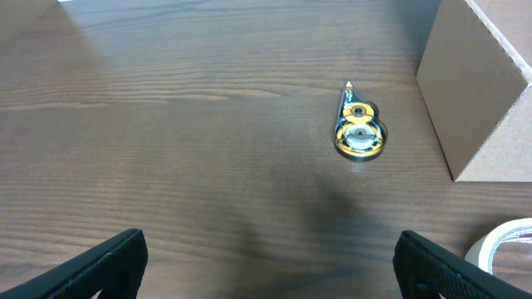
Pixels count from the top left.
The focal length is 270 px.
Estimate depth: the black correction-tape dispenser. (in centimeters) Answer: Around 24.5 centimetres
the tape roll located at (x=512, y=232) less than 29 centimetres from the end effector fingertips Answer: Yes
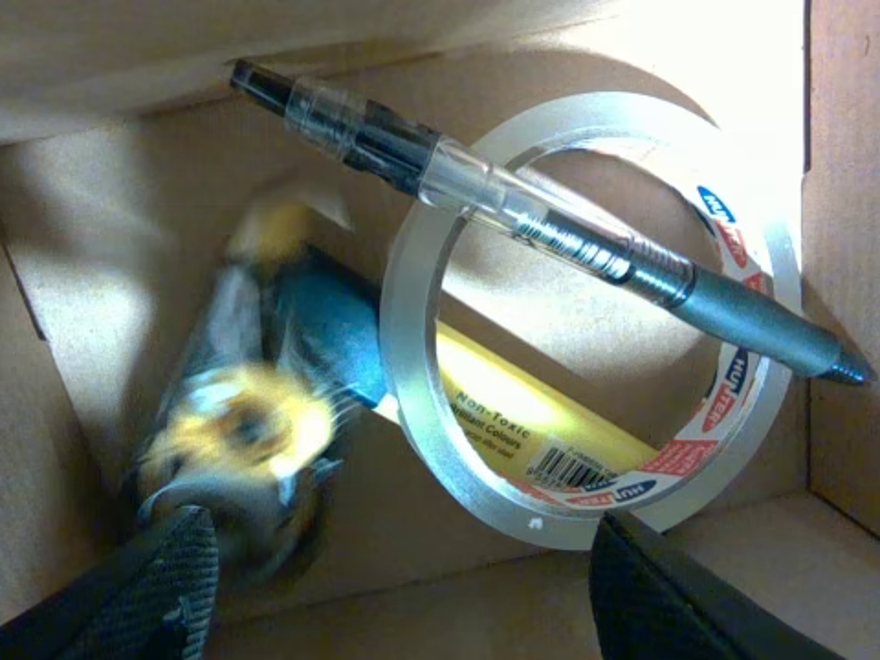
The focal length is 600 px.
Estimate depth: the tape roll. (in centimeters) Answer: Around 11.8 centimetres
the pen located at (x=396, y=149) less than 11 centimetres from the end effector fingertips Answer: Yes
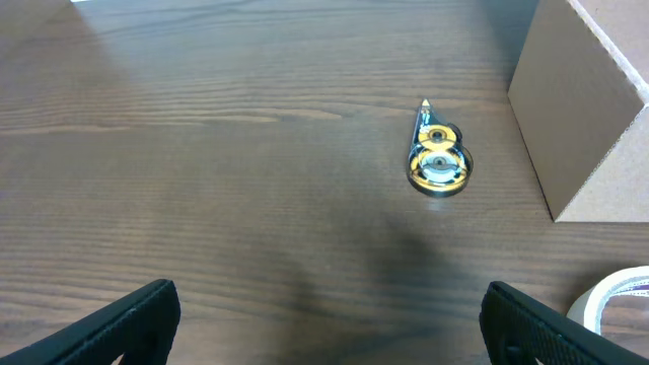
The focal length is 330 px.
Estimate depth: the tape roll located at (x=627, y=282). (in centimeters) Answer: Around 16.8 centimetres
